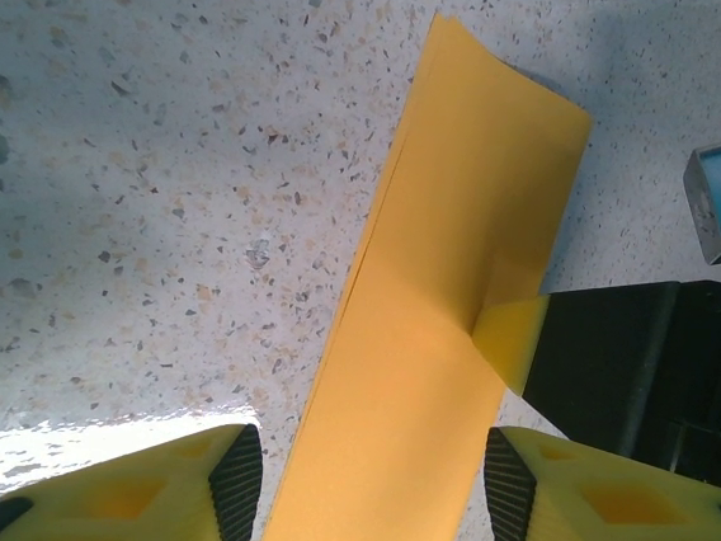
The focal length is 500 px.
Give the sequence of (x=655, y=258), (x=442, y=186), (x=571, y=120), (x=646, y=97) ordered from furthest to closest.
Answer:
(x=655, y=258)
(x=646, y=97)
(x=571, y=120)
(x=442, y=186)

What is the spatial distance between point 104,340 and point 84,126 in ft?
0.163

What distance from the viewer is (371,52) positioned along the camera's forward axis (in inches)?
5.87

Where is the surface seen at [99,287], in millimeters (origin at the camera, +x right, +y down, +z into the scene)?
(-61, 4, 115)

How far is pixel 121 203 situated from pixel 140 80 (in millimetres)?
28

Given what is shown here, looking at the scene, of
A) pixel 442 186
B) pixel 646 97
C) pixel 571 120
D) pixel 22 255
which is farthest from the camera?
pixel 646 97

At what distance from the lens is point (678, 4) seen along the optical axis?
282 millimetres

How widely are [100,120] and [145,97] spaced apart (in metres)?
0.011

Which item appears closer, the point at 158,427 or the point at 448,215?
the point at 158,427

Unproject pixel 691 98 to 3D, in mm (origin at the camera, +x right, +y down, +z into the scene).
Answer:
(226, -117, 331)

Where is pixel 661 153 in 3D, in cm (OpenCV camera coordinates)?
(19.8, -7.7, 32.0)

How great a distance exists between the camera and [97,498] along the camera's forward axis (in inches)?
2.61

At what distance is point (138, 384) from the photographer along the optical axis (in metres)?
0.127

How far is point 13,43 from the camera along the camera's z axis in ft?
0.310

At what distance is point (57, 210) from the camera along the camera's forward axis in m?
0.106

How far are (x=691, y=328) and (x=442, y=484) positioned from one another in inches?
5.38

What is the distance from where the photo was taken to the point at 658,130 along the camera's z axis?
1.005ft

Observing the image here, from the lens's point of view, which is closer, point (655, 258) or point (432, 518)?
point (432, 518)

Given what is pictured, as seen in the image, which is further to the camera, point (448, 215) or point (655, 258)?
point (655, 258)

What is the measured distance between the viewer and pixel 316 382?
16.7cm

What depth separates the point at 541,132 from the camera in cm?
22.0

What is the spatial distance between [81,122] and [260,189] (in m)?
0.046

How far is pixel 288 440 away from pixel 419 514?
10.0 cm
